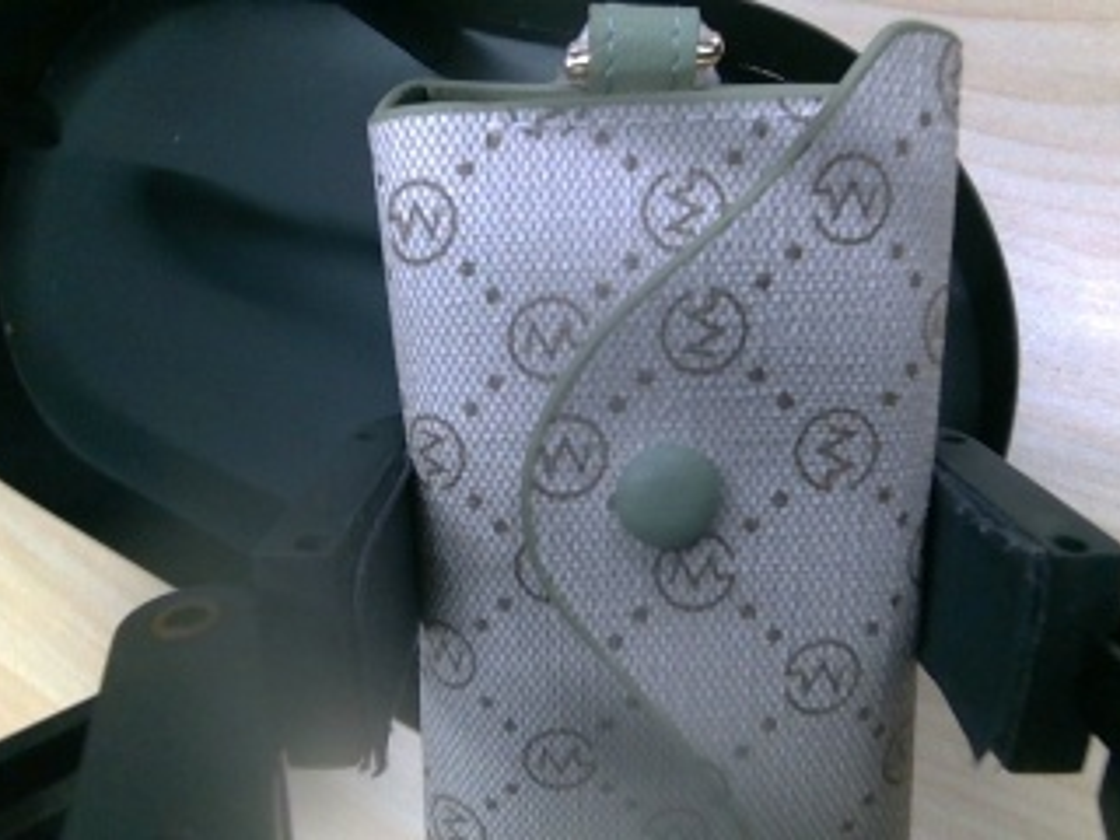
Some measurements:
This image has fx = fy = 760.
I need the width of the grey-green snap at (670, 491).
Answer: Approximately 1.0 cm
